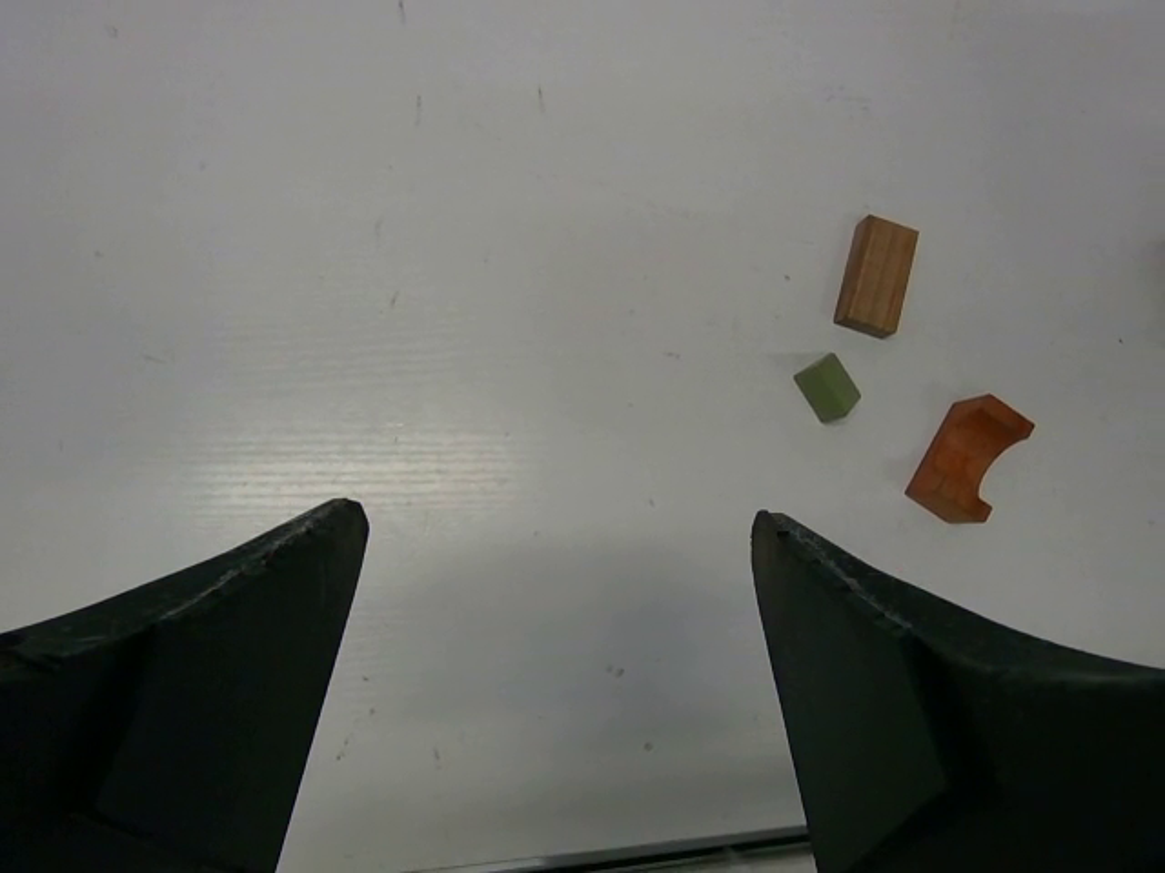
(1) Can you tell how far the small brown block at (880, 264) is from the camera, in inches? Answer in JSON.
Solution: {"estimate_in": 14.8}
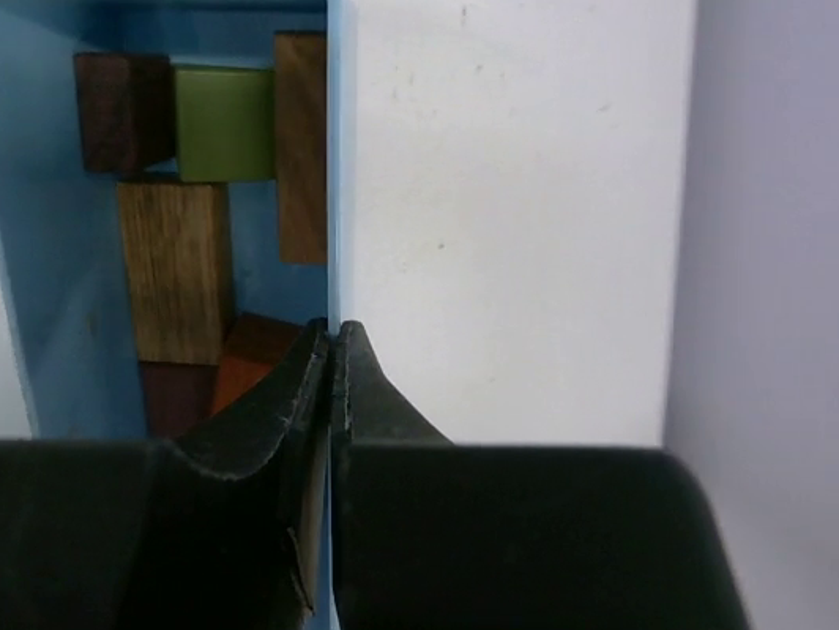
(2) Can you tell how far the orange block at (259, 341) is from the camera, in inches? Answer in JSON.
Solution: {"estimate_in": 7.4}
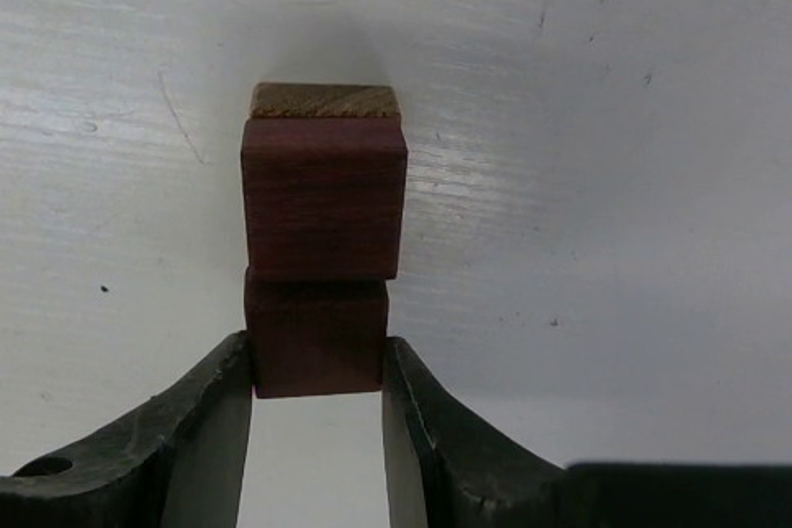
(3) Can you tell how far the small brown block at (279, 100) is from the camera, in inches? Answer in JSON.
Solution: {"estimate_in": 5.0}
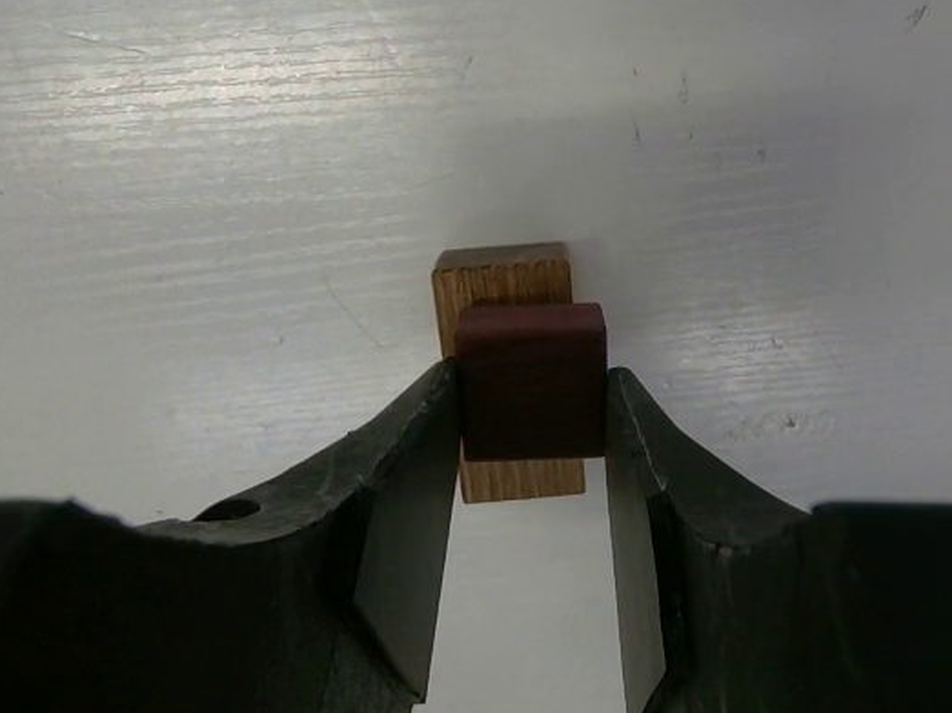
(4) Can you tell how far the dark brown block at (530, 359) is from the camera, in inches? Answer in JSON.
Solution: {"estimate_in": 5.4}
